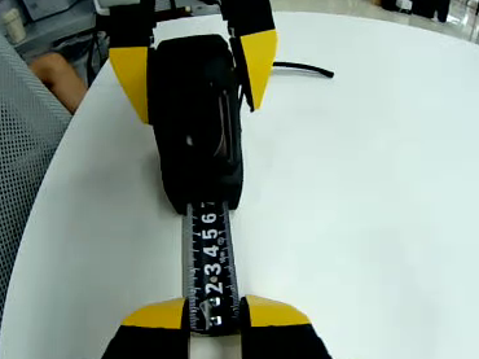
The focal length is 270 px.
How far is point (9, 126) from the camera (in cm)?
18.7
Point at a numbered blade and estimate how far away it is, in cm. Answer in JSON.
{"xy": [209, 261], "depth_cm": 12.6}
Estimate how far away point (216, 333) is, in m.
0.107
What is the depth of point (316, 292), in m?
0.124
